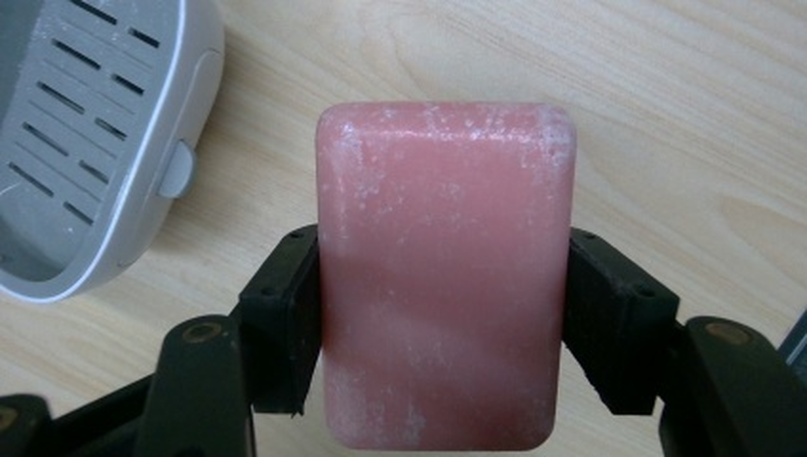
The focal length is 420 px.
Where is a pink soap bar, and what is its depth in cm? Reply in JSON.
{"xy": [444, 176], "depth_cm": 7.8}
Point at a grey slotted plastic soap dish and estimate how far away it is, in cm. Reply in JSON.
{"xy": [111, 61], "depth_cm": 13.9}
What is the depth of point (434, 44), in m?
0.169
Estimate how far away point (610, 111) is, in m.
0.170
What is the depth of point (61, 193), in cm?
14.6
